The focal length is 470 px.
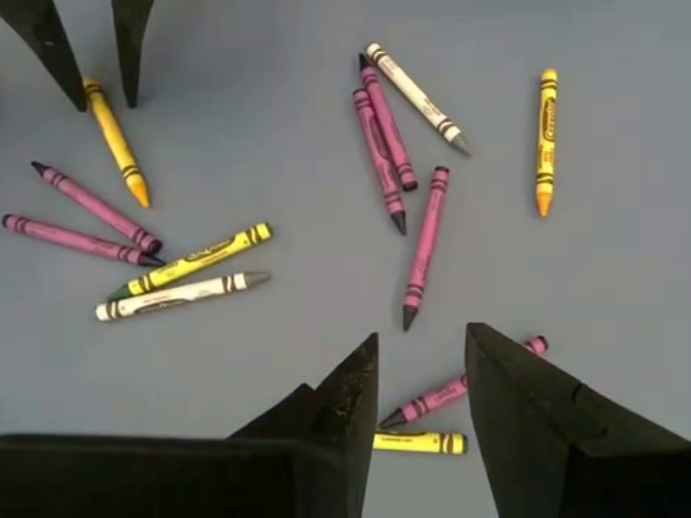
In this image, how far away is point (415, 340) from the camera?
23.8cm

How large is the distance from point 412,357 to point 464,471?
59 millimetres

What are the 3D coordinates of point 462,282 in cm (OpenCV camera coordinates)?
(6.3, 1.3, 24.5)

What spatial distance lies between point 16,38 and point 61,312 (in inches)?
7.14

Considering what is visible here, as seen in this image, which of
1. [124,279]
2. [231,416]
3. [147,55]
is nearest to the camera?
[231,416]

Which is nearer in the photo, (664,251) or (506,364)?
(506,364)

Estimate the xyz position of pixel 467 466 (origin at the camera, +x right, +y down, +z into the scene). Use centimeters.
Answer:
(5.9, 10.0, 22.1)

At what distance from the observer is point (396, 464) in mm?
223

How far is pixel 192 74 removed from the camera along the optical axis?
286 mm

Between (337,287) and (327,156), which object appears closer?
(337,287)

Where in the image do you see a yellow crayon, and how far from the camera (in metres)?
(422, 442), 0.216 metres

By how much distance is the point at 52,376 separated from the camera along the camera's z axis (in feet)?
0.794

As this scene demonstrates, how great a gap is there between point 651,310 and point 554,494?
220mm

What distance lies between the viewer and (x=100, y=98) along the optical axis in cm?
27.9

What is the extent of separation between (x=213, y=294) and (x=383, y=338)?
0.091m

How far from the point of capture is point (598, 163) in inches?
10.23

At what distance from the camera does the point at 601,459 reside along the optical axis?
0.167 feet

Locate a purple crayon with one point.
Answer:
(457, 389)

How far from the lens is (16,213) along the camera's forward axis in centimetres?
26.7
